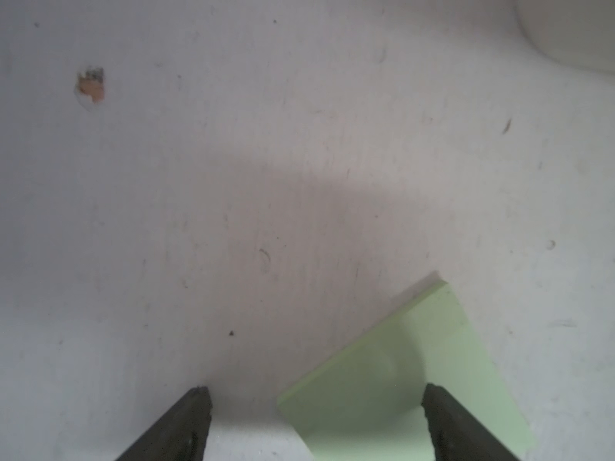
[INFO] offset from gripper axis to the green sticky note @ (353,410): Right: 2.0 cm and down: 1.1 cm
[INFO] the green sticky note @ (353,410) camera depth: 9.9 cm
